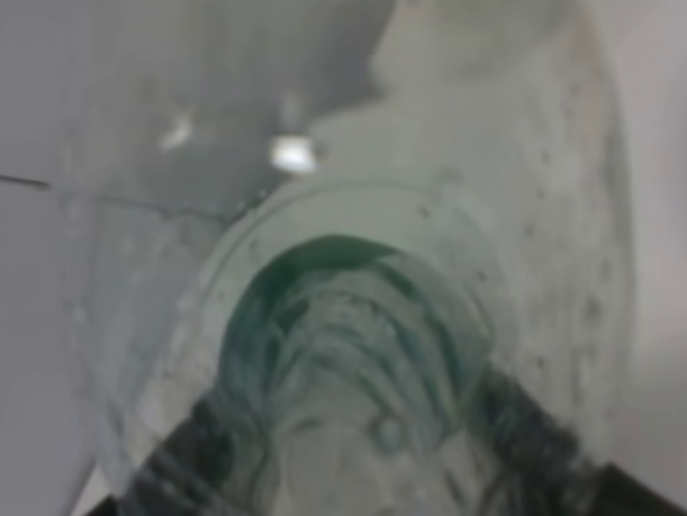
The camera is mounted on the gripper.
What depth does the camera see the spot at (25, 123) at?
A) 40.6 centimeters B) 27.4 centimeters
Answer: A
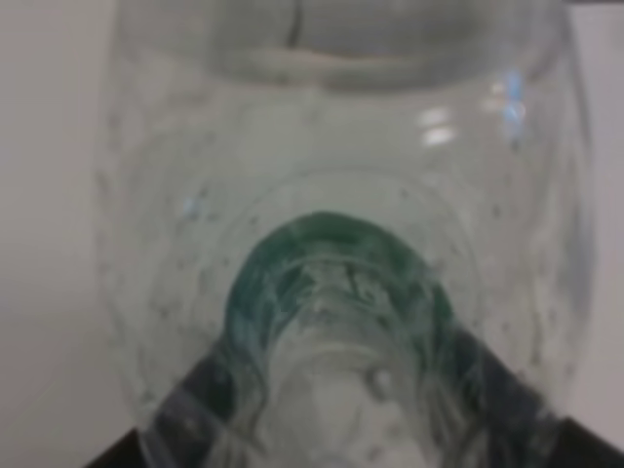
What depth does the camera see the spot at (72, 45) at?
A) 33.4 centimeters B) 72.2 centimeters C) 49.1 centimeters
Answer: A
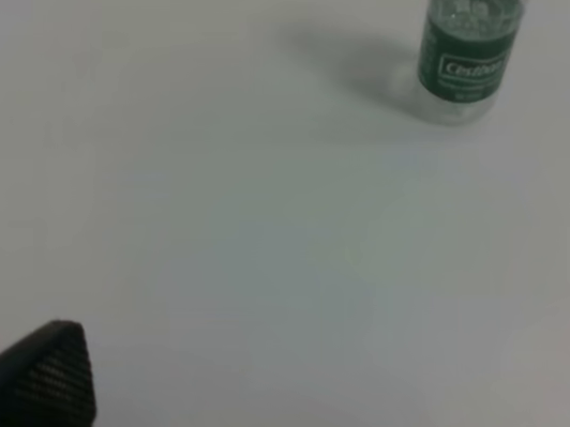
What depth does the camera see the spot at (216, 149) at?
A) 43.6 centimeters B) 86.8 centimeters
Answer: A
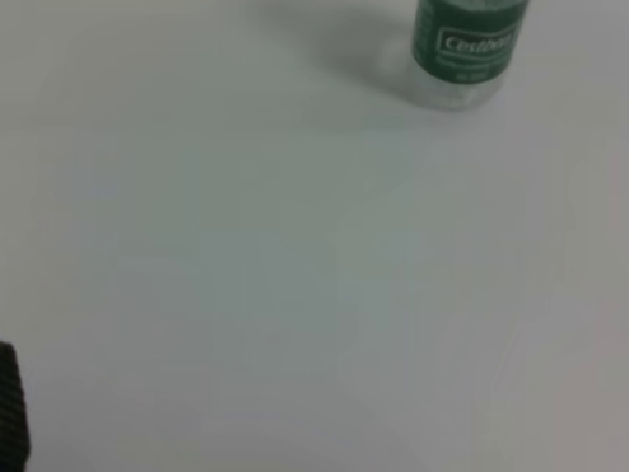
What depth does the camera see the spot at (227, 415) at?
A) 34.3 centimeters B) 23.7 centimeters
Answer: A
